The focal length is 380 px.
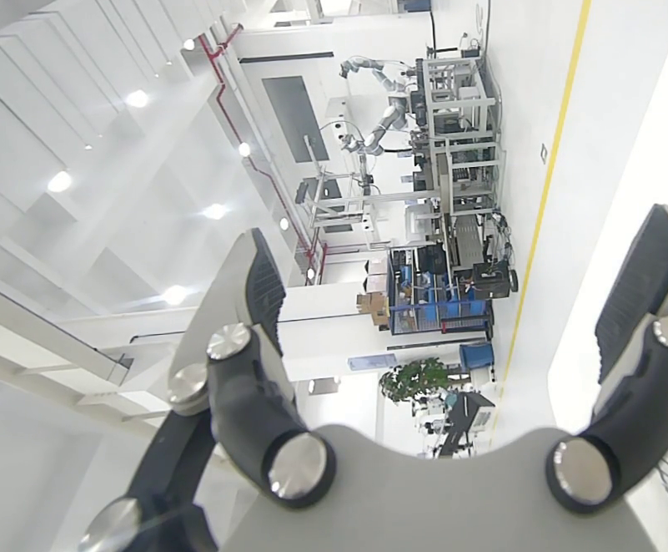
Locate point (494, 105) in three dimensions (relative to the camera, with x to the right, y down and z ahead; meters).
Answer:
(1.738, -1.875, 3.587)

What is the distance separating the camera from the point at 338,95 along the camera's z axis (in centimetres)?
605.0

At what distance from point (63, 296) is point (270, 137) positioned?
11.569ft

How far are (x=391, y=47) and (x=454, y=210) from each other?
123.46 inches

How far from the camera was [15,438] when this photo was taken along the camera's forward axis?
5.190m

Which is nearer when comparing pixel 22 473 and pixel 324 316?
pixel 22 473

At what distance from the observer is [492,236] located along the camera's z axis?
4.352 metres

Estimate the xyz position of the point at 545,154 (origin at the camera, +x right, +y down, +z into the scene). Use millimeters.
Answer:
(1508, -857, 2304)

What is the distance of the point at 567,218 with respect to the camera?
2.106 m

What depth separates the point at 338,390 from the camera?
25.204 feet

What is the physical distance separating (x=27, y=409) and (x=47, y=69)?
11.651 ft

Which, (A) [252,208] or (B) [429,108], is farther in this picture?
(A) [252,208]

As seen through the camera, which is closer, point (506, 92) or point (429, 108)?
point (506, 92)

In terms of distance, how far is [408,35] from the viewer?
17.567 ft

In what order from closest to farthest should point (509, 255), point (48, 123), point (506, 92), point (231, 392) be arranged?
point (231, 392), point (506, 92), point (48, 123), point (509, 255)

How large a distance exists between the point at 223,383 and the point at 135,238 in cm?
561.4

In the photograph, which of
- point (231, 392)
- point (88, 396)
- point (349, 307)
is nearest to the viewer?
point (231, 392)

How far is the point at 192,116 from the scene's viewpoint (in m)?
5.203

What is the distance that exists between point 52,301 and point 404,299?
3874 mm

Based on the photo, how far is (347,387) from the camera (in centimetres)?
761.5

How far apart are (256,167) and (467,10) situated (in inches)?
171.30

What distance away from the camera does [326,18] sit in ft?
18.561

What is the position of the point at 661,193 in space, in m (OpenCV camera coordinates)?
(0.307, -0.072, 0.275)
